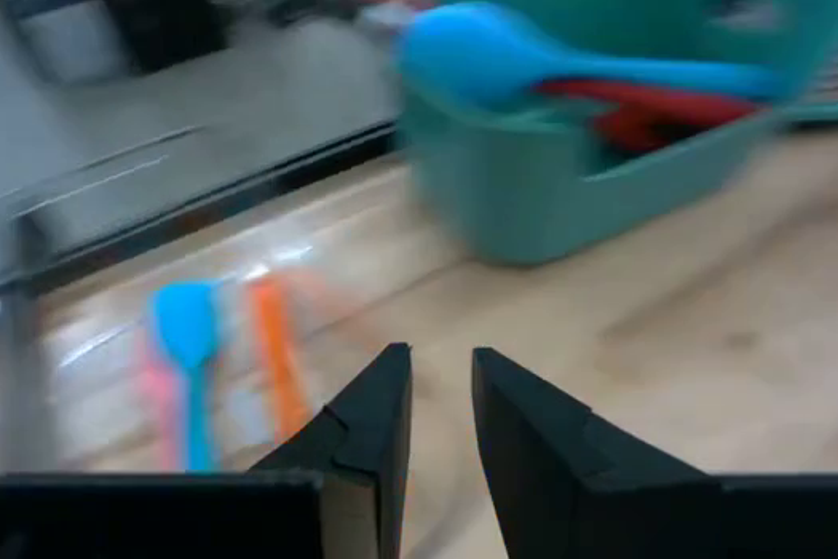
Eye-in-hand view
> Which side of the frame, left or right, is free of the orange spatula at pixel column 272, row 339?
right
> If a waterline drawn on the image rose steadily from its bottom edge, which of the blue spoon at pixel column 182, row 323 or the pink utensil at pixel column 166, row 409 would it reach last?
the blue spoon
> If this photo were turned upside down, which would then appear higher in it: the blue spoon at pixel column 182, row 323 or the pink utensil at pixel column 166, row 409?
the pink utensil
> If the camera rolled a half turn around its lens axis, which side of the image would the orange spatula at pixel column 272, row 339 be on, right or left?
right
